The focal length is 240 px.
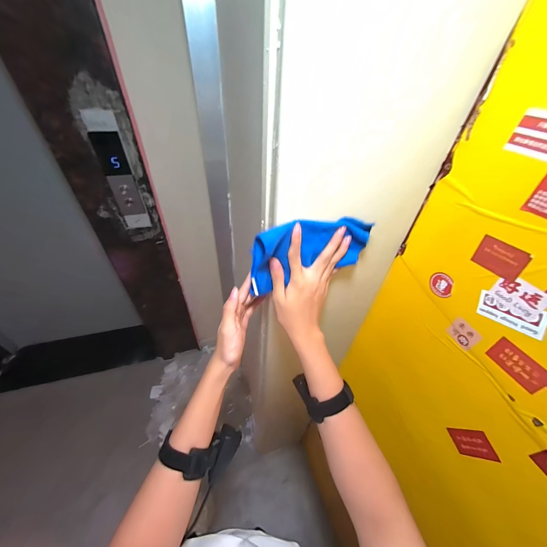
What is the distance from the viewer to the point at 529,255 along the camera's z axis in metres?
0.259

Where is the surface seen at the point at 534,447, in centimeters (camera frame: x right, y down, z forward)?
(31.4, 20.9, 28.8)

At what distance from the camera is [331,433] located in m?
0.331

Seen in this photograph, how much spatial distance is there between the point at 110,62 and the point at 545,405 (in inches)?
44.85

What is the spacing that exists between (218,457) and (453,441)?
382 mm

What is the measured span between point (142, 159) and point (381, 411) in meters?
1.065

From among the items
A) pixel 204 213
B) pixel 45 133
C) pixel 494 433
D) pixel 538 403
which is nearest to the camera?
pixel 538 403

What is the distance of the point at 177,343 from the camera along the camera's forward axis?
64.15 inches

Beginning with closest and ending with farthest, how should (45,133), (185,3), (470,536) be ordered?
1. (470,536)
2. (185,3)
3. (45,133)

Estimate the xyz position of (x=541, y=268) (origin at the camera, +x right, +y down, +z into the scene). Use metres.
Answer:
(0.281, -0.005, 0.251)

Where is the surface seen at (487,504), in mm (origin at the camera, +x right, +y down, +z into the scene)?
(322, 347, 360)

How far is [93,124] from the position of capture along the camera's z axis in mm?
743

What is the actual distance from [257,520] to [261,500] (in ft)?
0.246

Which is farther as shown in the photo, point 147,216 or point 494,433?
point 147,216

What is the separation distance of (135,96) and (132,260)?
0.704 m

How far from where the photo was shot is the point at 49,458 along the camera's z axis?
148.0 centimetres

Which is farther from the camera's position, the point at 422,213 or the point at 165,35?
the point at 165,35

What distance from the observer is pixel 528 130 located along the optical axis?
0.796 feet

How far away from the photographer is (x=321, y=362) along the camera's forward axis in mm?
347

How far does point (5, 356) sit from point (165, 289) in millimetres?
1371

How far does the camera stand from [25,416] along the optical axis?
59.67 inches

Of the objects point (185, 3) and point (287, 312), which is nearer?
point (287, 312)

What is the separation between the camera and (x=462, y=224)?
320 mm
